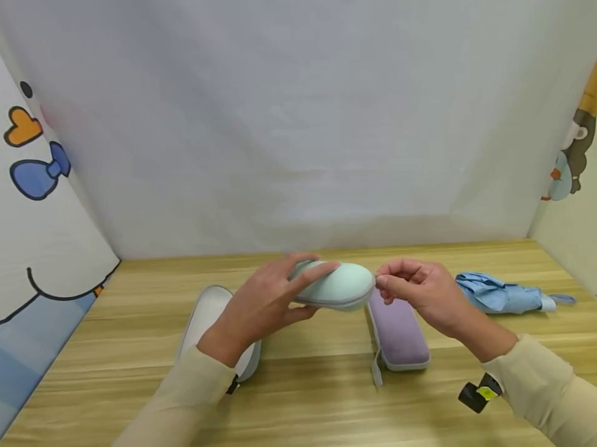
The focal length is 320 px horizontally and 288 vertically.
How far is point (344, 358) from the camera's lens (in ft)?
1.756

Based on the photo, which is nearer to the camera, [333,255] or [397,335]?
[397,335]

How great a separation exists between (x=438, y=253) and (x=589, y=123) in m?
0.399

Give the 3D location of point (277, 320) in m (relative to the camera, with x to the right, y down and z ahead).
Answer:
(-0.026, 0.134, 0.394)

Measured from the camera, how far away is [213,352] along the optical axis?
0.380m

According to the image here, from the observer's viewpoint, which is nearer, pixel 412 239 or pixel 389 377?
pixel 389 377

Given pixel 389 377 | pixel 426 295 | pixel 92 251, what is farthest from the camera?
pixel 92 251

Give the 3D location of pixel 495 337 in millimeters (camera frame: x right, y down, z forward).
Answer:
(216, 138, 335)

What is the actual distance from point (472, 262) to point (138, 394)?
68.3 centimetres

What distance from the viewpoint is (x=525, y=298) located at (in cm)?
55.2

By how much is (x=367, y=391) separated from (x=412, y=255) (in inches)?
13.59

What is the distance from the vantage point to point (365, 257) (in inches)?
26.98

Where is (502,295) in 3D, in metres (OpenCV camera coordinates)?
(0.371, 0.146, 0.556)

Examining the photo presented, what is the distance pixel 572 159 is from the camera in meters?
0.625

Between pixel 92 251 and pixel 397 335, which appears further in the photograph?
pixel 92 251

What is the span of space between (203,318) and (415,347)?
365mm

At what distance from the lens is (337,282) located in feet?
1.266

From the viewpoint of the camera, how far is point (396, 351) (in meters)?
0.485

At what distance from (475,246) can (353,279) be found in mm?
498

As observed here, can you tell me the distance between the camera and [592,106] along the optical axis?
0.576m

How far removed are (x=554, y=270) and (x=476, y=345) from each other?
454 mm

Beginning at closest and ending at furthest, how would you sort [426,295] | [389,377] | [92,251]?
[426,295] → [389,377] → [92,251]

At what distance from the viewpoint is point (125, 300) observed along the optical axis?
0.671 m
